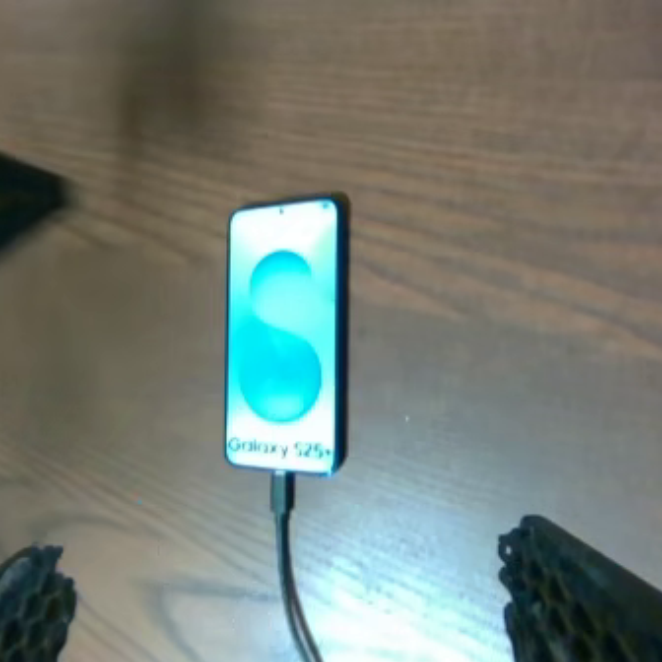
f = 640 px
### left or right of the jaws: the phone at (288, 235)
right

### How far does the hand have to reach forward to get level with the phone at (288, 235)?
29.9 cm

